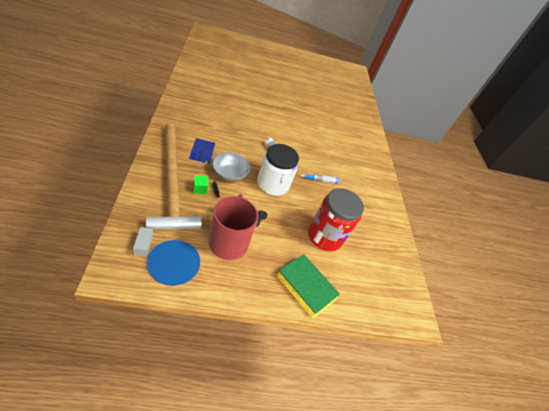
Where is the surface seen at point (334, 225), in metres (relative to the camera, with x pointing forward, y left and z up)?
(0.739, -0.125, -0.042)

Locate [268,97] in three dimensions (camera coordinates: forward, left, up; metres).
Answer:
(1.162, 0.021, 0.359)

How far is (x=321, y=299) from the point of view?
70.2cm

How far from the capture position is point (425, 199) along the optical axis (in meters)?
2.135

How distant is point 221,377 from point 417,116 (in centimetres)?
206.1

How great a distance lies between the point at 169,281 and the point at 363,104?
95.8cm

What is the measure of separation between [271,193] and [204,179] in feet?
0.547

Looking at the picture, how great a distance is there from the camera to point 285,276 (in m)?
0.715

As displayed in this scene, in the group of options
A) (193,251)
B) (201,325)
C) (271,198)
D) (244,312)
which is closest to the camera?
(244,312)

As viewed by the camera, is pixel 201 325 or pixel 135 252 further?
pixel 201 325

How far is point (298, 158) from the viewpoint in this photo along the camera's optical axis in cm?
83.3

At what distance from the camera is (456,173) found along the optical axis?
239.4 cm

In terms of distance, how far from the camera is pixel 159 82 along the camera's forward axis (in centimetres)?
223.6

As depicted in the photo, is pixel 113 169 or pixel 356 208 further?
pixel 113 169

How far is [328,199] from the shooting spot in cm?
73.6

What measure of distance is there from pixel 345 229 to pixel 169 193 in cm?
39.2

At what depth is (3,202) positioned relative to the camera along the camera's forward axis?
145.5 cm
